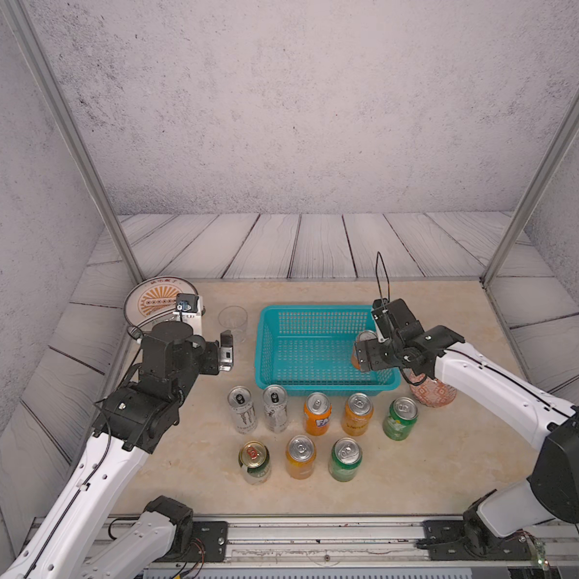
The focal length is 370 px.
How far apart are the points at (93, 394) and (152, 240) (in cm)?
48.3
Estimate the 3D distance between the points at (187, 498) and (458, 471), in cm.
61.3
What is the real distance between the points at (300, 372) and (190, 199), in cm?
58.0
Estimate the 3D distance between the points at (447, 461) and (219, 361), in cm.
59.0
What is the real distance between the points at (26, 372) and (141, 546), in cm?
42.6
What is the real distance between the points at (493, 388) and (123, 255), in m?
1.075
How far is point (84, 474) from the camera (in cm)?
43.1
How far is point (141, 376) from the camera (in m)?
0.509
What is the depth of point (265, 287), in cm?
122.4
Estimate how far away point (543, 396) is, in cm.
48.1
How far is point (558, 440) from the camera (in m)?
0.422
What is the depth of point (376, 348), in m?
0.774
